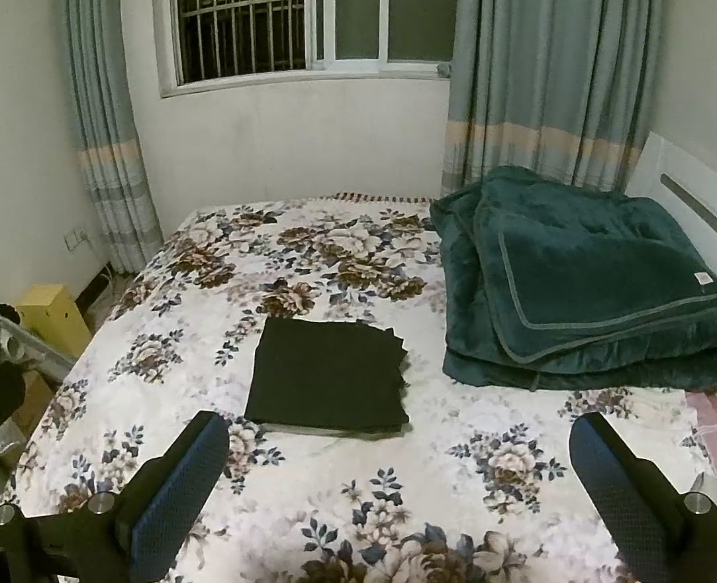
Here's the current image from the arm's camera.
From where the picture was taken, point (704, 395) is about 30.0 in away.
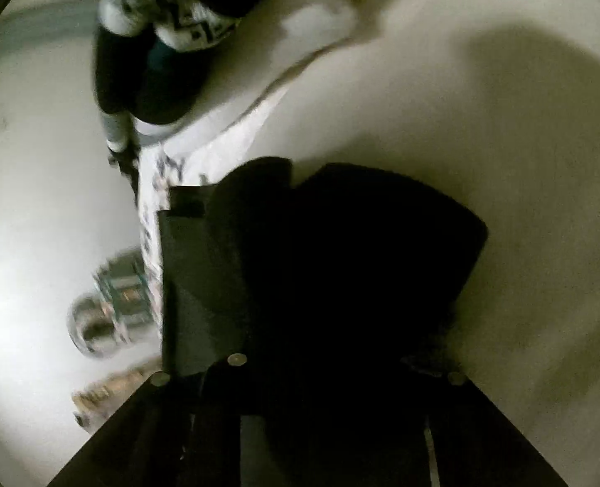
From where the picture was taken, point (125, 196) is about 57.5 in away.
